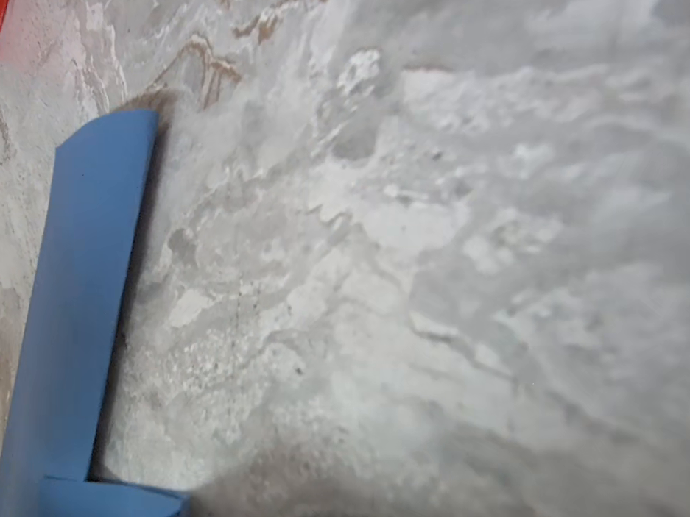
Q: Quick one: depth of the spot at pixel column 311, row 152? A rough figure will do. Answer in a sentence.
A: Seen from the camera, the spot at pixel column 311, row 152 lies at a depth of 11 centimeters.
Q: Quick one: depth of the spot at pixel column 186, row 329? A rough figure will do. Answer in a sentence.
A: Seen from the camera, the spot at pixel column 186, row 329 lies at a depth of 12 centimeters.
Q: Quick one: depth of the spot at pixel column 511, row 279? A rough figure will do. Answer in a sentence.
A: Seen from the camera, the spot at pixel column 511, row 279 lies at a depth of 8 centimeters.
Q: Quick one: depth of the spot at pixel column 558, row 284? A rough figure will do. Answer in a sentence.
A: Seen from the camera, the spot at pixel column 558, row 284 lies at a depth of 8 centimeters.
